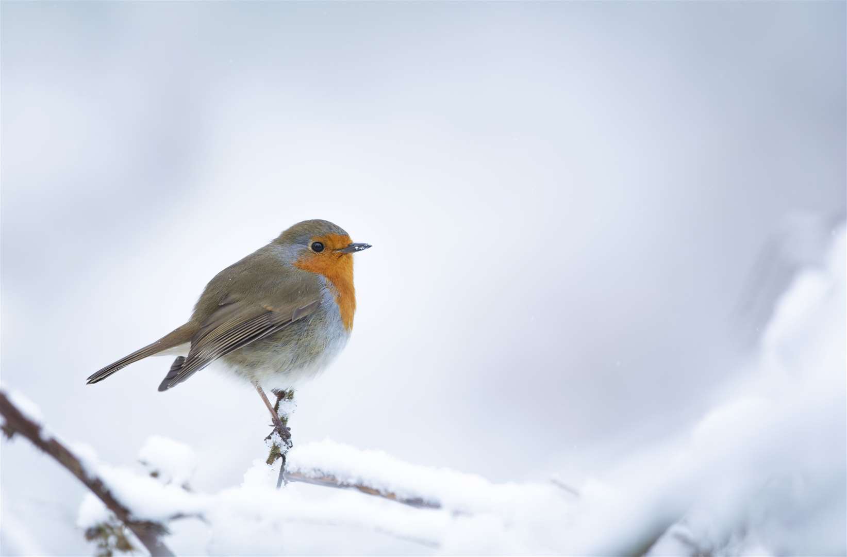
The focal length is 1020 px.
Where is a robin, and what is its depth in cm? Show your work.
Position in the image: (268, 314)
Edge pixels: (89, 382), (369, 245)
Span in pixels = √((369 - 89)² + (382 - 245)²) = 312 px
Real span ≈ 13.4 cm
Distance from the camera = focal length · real span / span in pixels = 1020 · 13.4 / 312 = 43.8 cm
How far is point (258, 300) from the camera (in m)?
0.440
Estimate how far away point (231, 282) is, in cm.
44.5
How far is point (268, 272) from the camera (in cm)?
45.0
